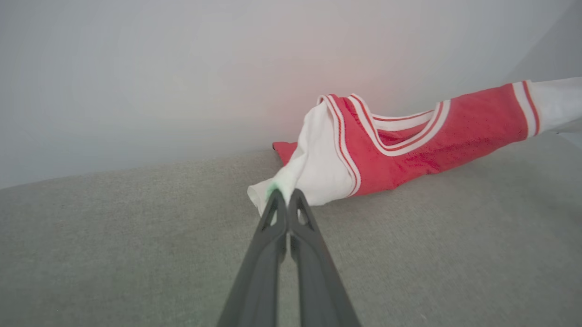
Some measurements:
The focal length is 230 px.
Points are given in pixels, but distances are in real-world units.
What's the straight distance from the spot at pixel (164, 84) over to the spot at pixel (440, 287)? A rough figure will do.
=> 15 inches
depth from camera for the wall located at (156, 67)
A rough figure will do. If something is missing from the image, reply none.
=> 10 inches
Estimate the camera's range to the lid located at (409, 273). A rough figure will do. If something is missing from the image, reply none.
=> none
